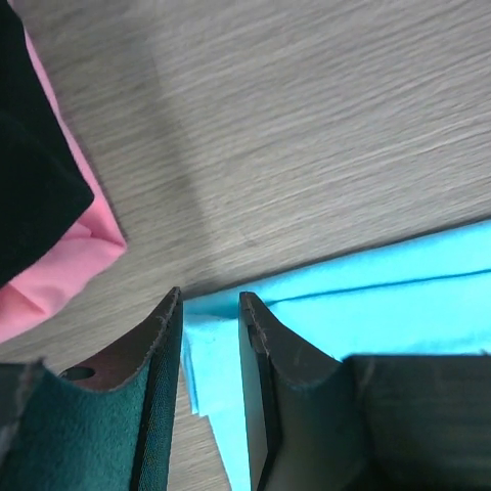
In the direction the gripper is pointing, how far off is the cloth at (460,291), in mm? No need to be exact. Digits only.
38
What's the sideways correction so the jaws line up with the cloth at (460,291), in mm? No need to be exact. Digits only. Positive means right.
+134
